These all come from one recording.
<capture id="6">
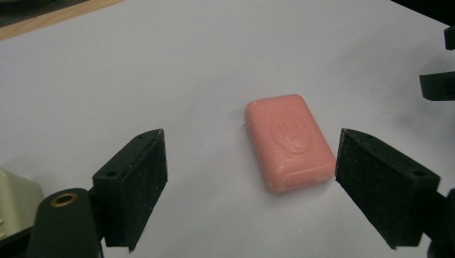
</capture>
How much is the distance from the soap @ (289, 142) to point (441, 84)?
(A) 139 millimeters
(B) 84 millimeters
(A)
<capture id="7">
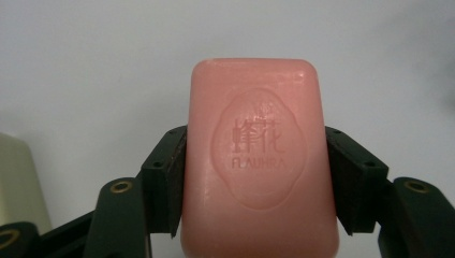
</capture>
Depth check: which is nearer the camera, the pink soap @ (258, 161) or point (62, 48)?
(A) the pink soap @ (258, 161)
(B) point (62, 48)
(A)
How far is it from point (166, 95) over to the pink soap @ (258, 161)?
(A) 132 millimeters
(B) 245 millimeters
(A)
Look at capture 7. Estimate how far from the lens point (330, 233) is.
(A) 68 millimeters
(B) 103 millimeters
(A)
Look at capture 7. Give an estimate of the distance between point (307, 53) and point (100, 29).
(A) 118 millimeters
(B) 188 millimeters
(B)
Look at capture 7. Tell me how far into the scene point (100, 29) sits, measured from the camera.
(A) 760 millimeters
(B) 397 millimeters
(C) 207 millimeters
(C)
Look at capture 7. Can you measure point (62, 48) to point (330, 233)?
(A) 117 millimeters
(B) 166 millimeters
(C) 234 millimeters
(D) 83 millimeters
(C)
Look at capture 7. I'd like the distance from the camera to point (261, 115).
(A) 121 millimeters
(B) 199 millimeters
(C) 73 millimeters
(C)
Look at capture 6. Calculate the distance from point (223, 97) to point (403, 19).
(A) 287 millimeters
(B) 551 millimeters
(A)
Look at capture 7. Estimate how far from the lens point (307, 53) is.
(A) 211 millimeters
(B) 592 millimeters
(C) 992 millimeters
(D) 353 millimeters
(A)
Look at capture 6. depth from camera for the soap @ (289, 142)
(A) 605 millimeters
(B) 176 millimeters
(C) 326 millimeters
(B)
